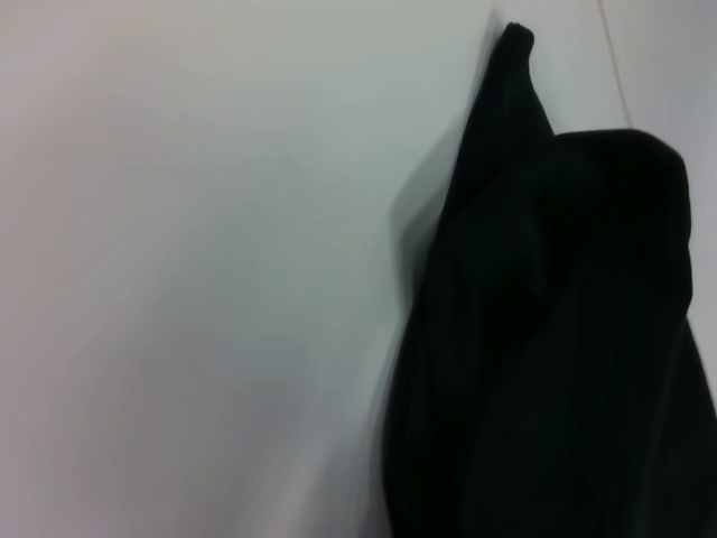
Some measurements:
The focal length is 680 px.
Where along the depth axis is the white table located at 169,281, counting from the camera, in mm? 129
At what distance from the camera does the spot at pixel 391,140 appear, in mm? 194
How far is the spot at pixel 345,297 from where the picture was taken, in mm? 174
